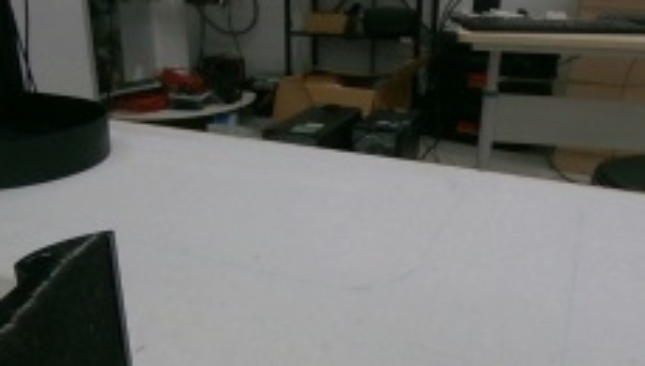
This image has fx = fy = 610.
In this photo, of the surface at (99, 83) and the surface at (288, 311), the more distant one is the surface at (99, 83).
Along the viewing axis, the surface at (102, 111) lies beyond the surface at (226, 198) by 10 cm.
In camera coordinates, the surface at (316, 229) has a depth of 34 cm.
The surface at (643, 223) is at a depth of 35 cm.
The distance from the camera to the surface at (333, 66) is 359 cm.
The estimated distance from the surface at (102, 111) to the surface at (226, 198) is 16 cm.
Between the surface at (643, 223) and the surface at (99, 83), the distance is 309 cm.
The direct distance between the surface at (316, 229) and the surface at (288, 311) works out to 9 cm.
